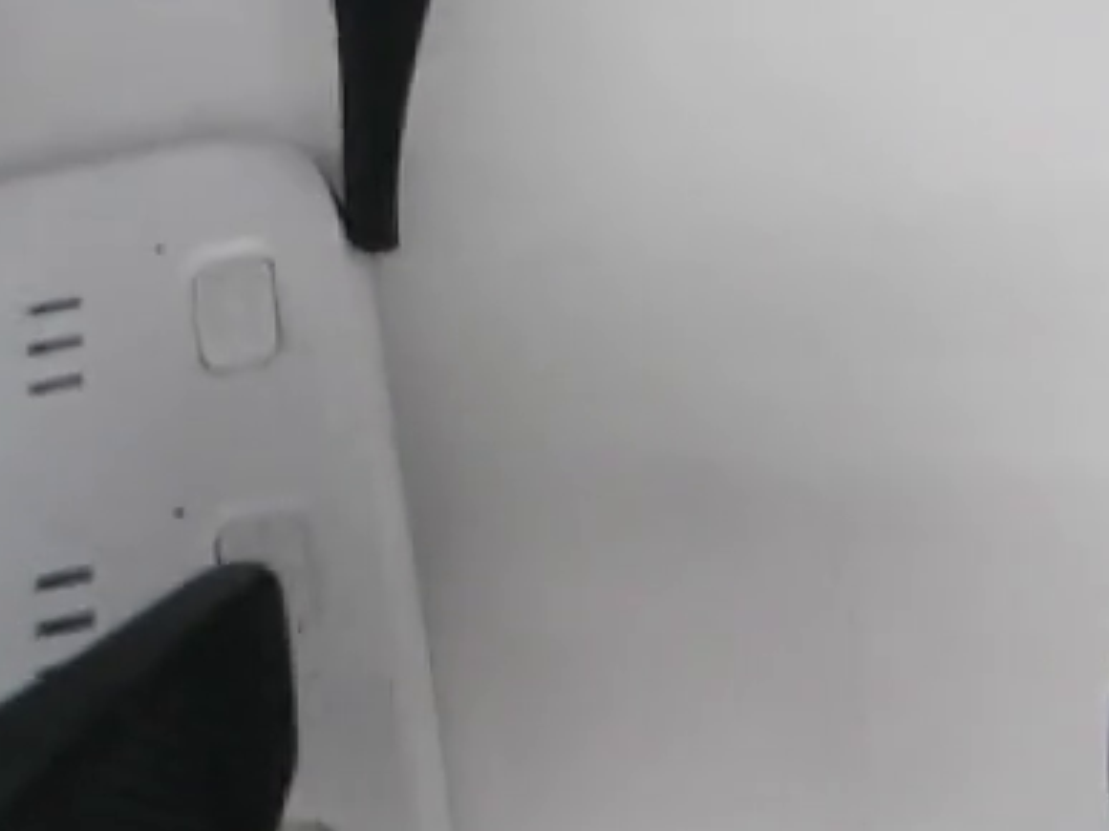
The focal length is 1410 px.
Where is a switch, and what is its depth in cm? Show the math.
Position in the image: (233, 290)
Edge pixels: (196, 318), (276, 309)
Span in the image = √((276 − 196)² + (318 − 309)²) = 81 px
Physical span ≈ 1.1 cm
Distance = focal length × physical span / span in the image = 1410 × 1.1 / 81 = 19.1 cm
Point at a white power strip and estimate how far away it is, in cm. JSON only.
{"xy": [124, 391], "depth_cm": 20.1}
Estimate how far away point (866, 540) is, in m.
0.213
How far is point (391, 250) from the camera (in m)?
0.222
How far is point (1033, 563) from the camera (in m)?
0.211
